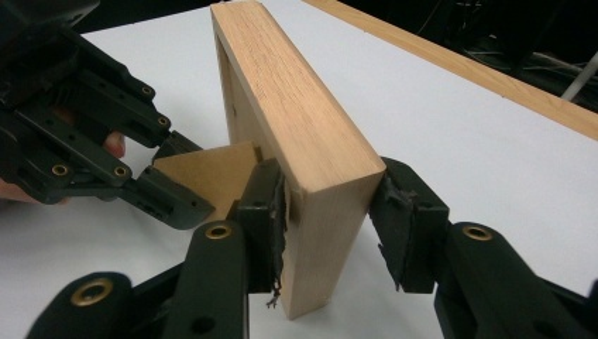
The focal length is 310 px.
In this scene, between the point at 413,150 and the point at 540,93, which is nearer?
the point at 413,150

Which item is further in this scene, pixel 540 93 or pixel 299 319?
pixel 540 93

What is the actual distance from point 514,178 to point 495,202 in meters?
0.04

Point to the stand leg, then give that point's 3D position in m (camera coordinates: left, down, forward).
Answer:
(212, 165), at (0.044, -0.002, 0.156)

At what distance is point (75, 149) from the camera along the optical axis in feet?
0.42

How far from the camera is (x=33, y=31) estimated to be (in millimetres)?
127

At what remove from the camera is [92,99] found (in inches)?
6.37

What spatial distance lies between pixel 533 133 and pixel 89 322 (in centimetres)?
35.9

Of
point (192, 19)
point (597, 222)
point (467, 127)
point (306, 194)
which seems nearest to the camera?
point (306, 194)

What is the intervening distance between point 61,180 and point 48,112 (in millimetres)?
35

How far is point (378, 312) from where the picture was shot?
0.17 m

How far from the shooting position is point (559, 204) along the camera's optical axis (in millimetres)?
233

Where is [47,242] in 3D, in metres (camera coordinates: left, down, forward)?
(0.160, 0.046, 0.194)

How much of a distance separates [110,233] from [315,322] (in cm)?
14.2

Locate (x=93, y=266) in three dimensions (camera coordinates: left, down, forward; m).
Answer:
(0.124, 0.059, 0.184)

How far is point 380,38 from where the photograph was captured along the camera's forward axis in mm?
417

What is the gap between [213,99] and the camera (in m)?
0.30

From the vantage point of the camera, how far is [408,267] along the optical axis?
0.07 metres
